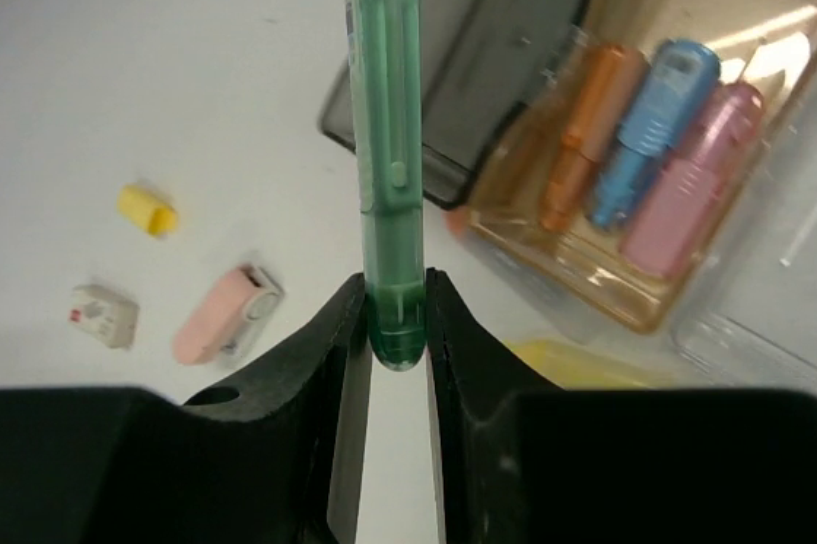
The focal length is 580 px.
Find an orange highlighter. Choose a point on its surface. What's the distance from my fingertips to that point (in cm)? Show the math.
Where the fingertips would meet: at (399, 284), depth ≈ 14.9 cm
Orange highlighter: at (616, 73), depth ≈ 23.2 cm
Forward = object depth - fingertip depth = 23.2 - 14.9 = 8.3 cm
Right of the fingertips ≈ 8.5 cm
Down from the fingertips ≈ -7.4 cm
Distance = sqrt(forward^2 + right^2 + down^2) = sqrt(8.3^2 + 8.5^2 + (-7.4)^2) = 14.0 cm
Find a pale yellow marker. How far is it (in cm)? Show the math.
Pixel: (136, 204)
Edge pixels: (119, 193), (173, 229)
Span in pixels = sqrt((173 - 119)^2 + (229 - 193)^2) = 65 px
True span ≈ 4.6 cm
Depth = focal length * true span / span in pixels = 580 * 4.6 / 65 = 41.0 cm
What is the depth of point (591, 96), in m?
0.236
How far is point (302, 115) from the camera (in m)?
0.345
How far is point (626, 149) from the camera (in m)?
0.239
